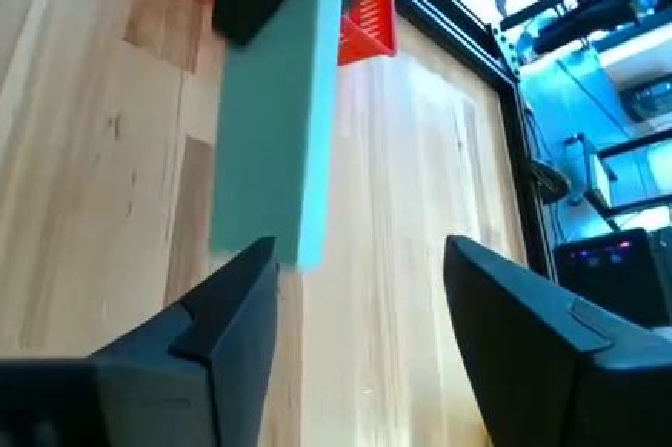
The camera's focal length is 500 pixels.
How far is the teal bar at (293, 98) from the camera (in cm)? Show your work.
Real size ≈ 3.2 cm
Endpoints: (221, 93), (335, 101)
Size in pixels = √((335 - 221)² + (101 - 93)²) = 114 px
Depth = focal length · real size / size in pixels = 500 · 3.2 / 114 = 14.0 cm
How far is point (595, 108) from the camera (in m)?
3.982
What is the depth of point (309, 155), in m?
0.125
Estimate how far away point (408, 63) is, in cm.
48.1
